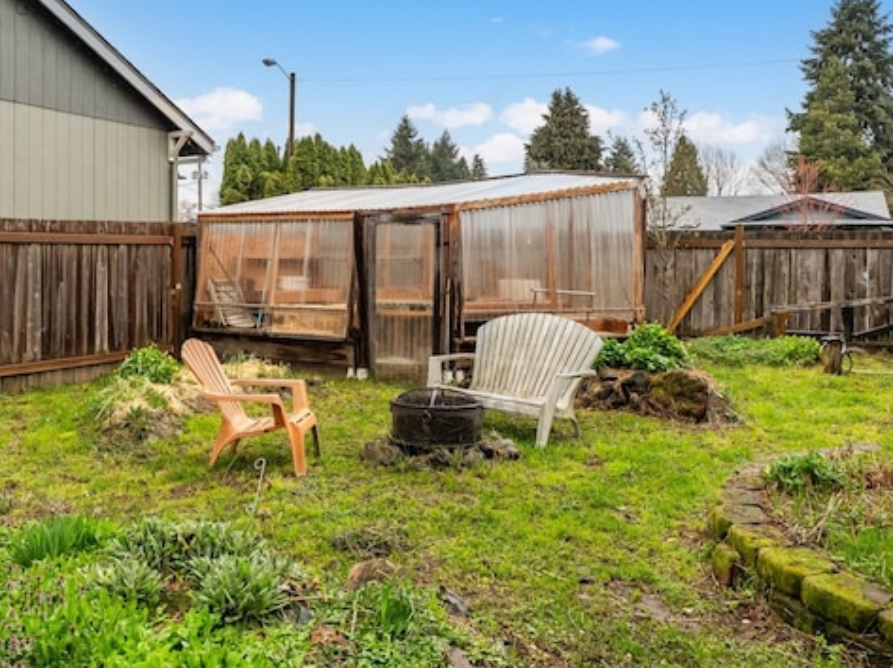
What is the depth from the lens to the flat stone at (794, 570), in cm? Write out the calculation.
Edge pixels: (764, 547), (829, 572)
Physical size across the view: about 29.2 cm
Size in the image = sqrt((829 - 764)^2 + (572 - 547)^2) = 70 px
Focal length: about 750 px
Depth = focal length * physical size / size in the image = 750 * 29.2 / 70 = 312.9 cm
